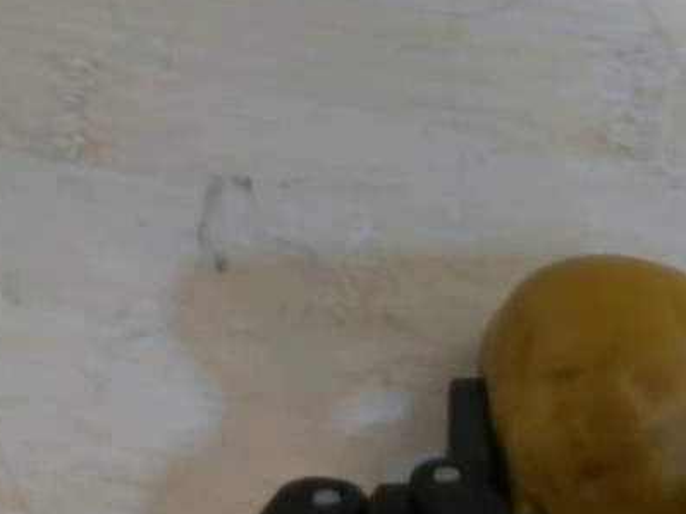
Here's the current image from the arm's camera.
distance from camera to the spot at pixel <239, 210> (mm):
244
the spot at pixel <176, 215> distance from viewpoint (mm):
246
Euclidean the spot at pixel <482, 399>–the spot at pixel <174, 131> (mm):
108
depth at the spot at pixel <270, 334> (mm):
240
